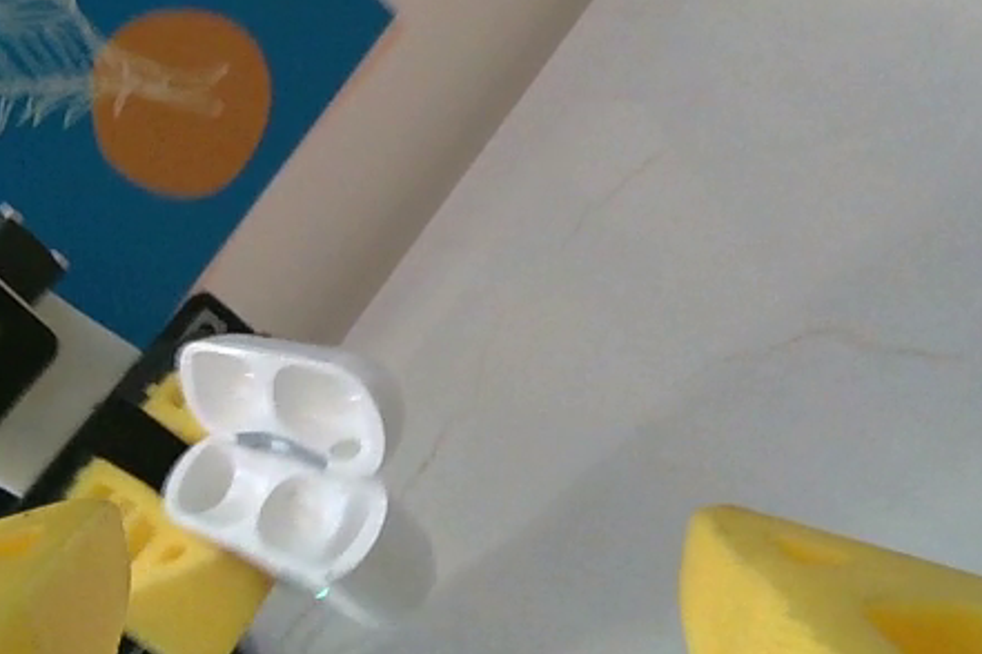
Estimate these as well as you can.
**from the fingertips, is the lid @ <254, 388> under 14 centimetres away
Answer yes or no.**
yes

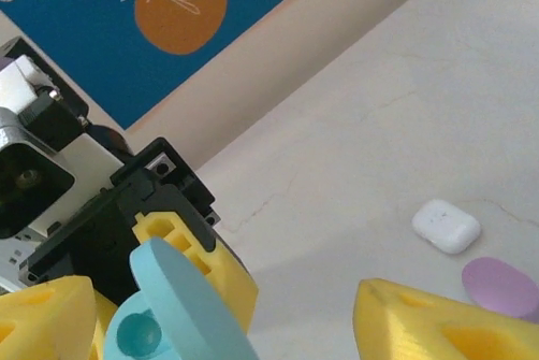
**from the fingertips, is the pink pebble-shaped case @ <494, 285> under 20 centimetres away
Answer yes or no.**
no

